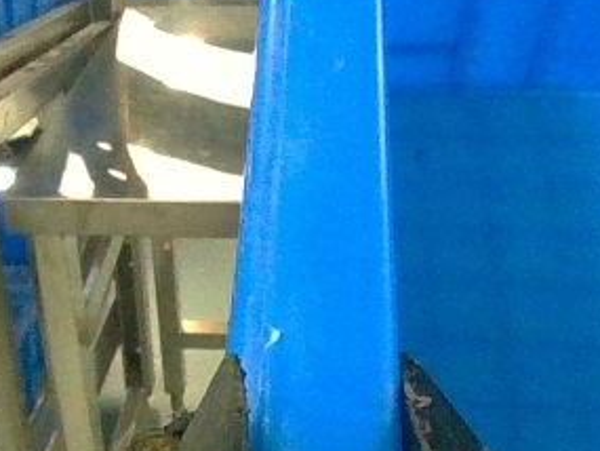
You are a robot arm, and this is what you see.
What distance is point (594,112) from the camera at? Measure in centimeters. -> 32.0
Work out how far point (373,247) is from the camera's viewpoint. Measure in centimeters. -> 10.2
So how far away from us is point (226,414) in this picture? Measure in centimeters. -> 8.2
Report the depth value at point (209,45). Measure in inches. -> 45.5
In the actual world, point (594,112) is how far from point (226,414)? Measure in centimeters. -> 27.1
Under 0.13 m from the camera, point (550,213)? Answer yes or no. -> No
